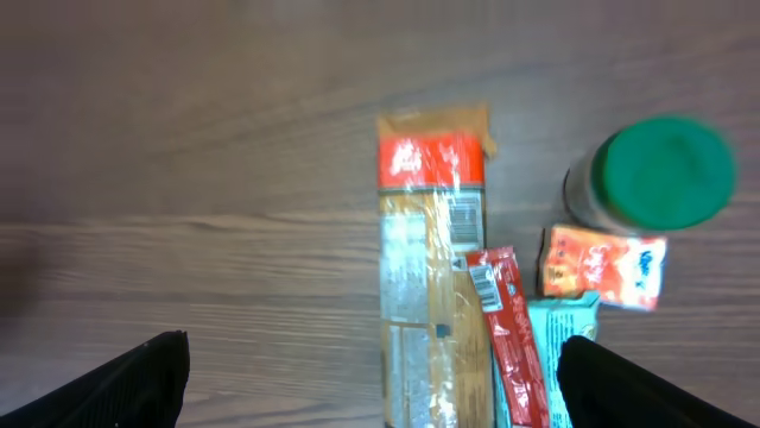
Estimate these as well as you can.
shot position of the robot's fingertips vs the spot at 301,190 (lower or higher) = lower
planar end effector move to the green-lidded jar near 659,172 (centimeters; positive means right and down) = (+15.7, -0.3)
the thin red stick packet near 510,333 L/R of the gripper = right
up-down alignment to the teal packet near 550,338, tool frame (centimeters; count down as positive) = +11.9
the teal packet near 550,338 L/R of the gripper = right
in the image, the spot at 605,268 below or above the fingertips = above
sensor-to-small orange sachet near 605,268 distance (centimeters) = 26.9
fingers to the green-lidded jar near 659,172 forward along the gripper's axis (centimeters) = 13.3
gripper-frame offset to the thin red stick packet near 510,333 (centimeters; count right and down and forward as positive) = (+9.2, +11.6, +13.6)
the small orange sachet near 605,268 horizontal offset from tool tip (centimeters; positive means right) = +16.0
